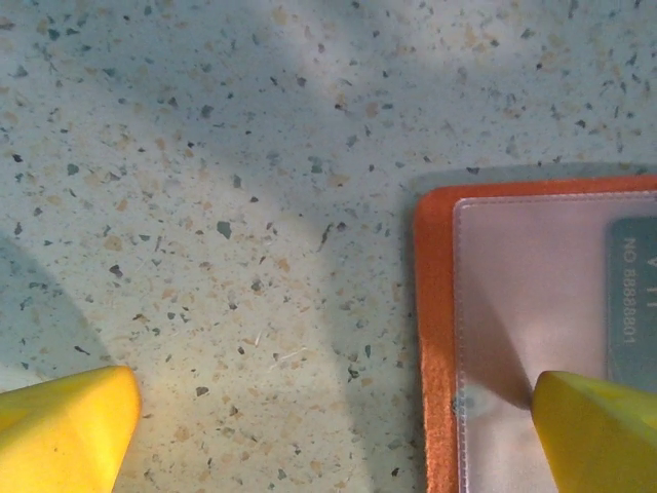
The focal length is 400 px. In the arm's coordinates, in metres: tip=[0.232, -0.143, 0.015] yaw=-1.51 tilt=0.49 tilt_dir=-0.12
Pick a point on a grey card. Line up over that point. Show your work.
Grey card: pixel (631, 298)
Where the gripper would land: (331, 384)
Gap right in the image ≈ 0.077 m
Gap up in the image ≈ 0.020 m
Image right, in the arm's axes = (cos(yaw), sin(yaw)) = (cos(-1.51), sin(-1.51)) = (0.061, -0.998)
Image up, in the arm's axes = (-sin(yaw), cos(yaw)) = (0.998, 0.061)
Move = gap right * image right + gap up * image up = 0.077 * (0.061, -0.998) + 0.020 * (0.998, 0.061) = (0.025, -0.076) m
Target = tip + move = (0.232, -0.143) + (0.025, -0.076) = (0.257, -0.219) m
Distance to move = sqrt(0.025^2 + (-0.076)^2) = 0.080 m
Lined up already (within 0.02 m)? 0.080 >= 0.02, so no
